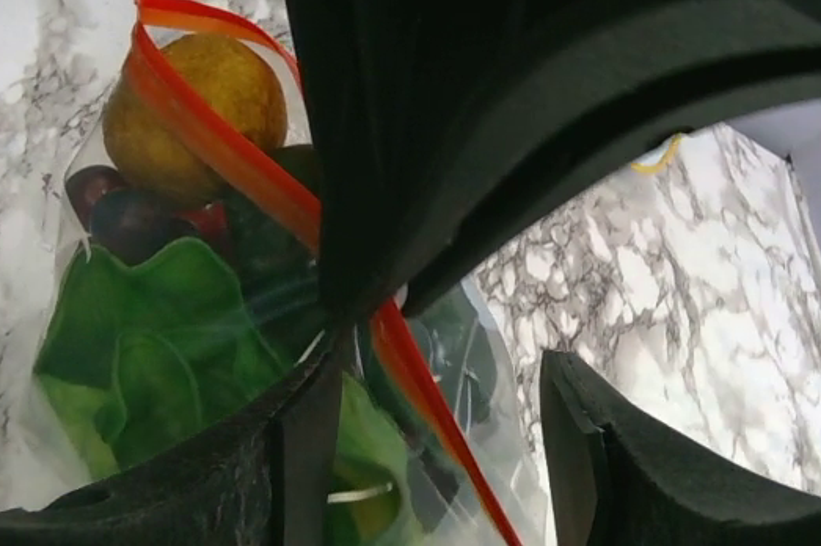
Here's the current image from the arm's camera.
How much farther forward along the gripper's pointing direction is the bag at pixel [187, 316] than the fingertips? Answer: 1.9 centimetres
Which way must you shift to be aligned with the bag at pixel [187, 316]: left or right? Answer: left
